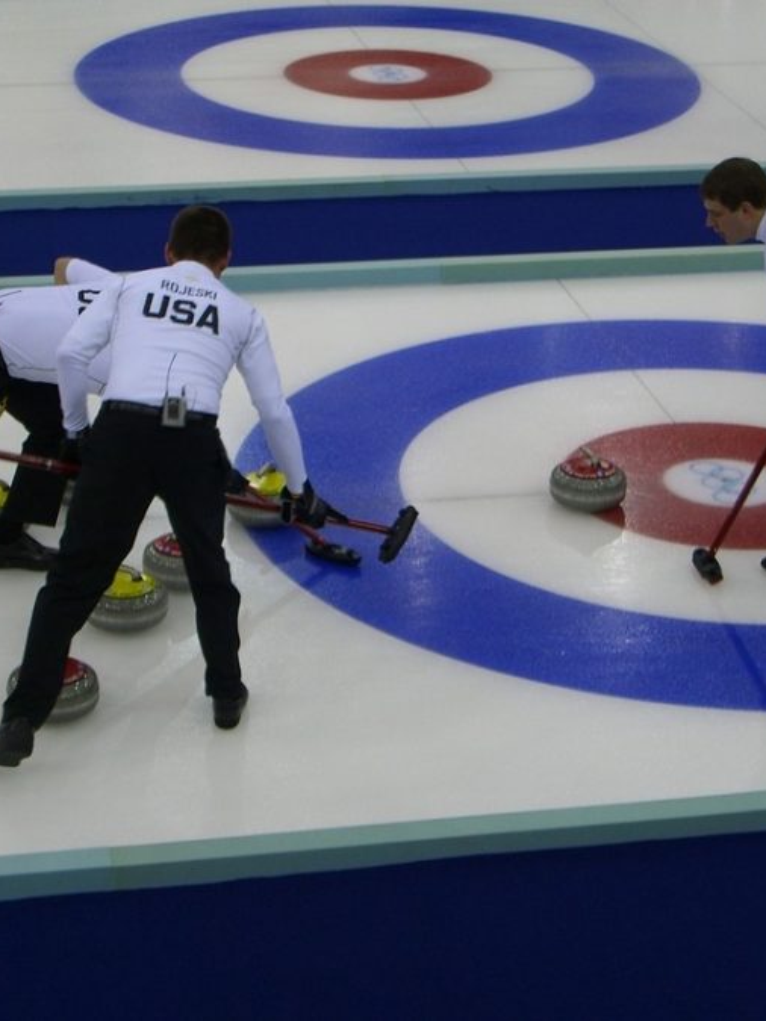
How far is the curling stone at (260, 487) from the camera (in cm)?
1420.3
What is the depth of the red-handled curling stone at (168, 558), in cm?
1330.5
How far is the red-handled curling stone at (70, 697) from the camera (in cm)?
1174.2
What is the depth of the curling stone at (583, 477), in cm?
1435.9
